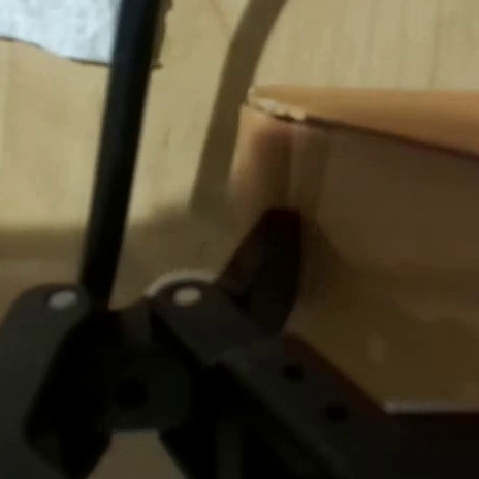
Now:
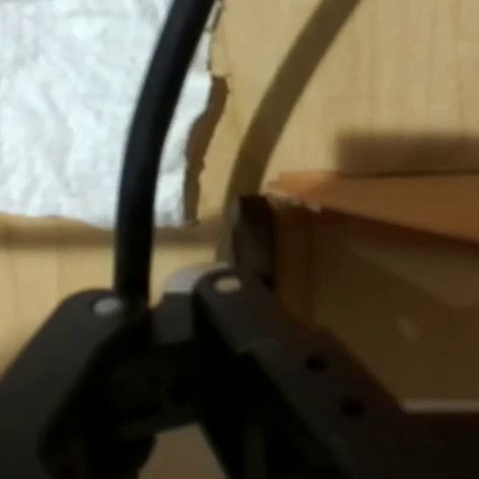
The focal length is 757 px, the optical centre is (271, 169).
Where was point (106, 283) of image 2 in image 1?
[58, 120]
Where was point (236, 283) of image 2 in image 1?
on the gripper
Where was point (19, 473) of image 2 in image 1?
on the gripper
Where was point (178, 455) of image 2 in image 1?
hidden
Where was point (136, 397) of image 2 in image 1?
on the gripper
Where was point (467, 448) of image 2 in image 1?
on the gripper
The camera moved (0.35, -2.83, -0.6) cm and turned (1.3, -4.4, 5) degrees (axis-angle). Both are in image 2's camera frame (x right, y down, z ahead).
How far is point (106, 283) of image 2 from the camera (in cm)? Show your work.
Same point in image 1: (58, 120)
Lens distortion: small
Without the rotation = (58, 120) rotated by (-1.3, 4.4, -5) degrees = (117, 154)
Disparity in y = 154 − 283 = -129 px
Pixels from centre = 154 − 169 = -15 px
Depth = (focal length × move down − pixels from centre × move ahead) / disparity = (757 × (-2.83) − (-15) × (-0.6)) / (-129) = (-2142.31 − 9) / (-129) = -2151.31 / (-129) = 16.7 cm
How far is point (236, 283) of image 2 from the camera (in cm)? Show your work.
Same point in image 1: it moves with the camera, so can't triangulate
Estimated depth ≈ 12.3 cm
